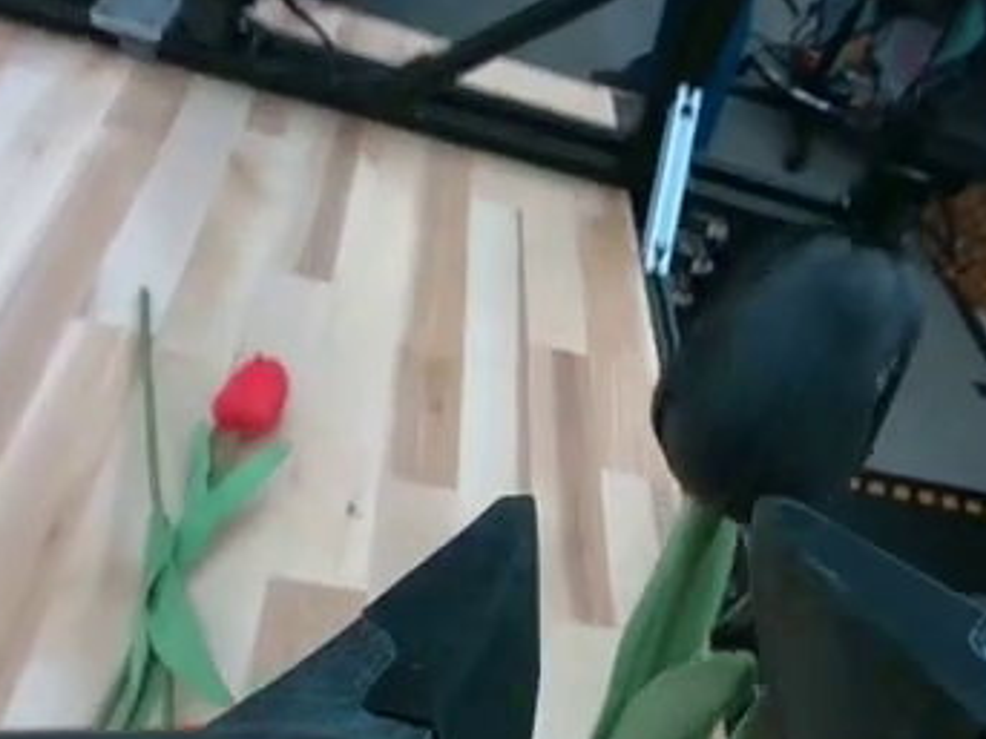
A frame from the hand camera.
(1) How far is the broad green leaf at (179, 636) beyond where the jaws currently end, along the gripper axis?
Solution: About 231 millimeters.
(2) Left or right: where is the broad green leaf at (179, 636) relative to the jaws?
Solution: Left!
